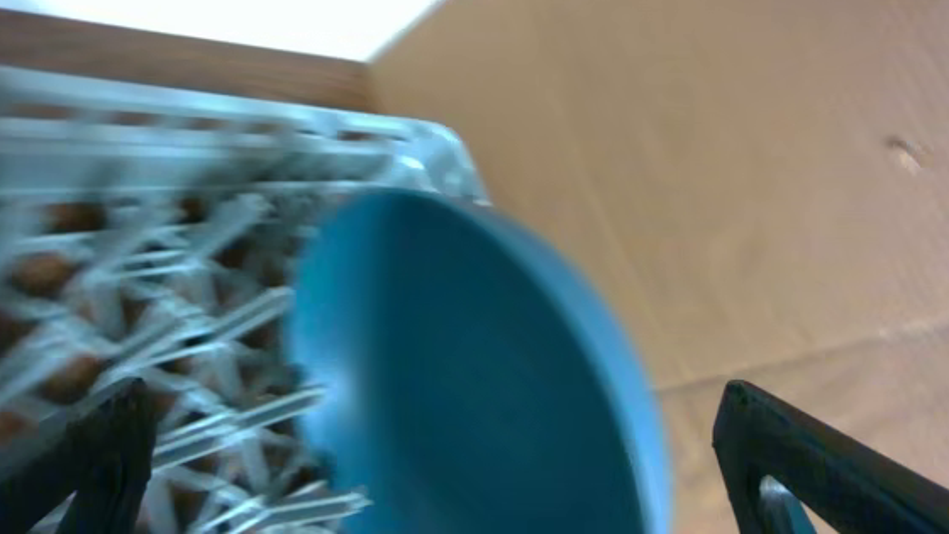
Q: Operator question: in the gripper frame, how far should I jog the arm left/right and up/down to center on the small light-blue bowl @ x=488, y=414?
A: 22 millimeters right; 114 millimeters down
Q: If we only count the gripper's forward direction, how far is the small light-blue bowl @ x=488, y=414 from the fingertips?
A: 124 millimeters
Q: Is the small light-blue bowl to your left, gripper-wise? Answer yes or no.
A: No
